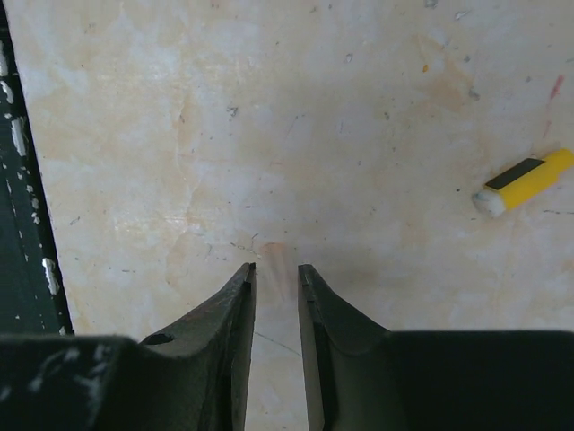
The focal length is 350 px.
in the frame, does the faint translucent orange-pink cap at (276,260) sit left or right of the yellow cap at (525,179)?
left
Answer up or down. In the frame, which way is the yellow cap at (525,179) from the faint translucent orange-pink cap at (276,260)?
up
Would a 2 inches advance along the gripper axis move the fingertips beyond the level of the yellow cap at (525,179)? Return a boolean.
True
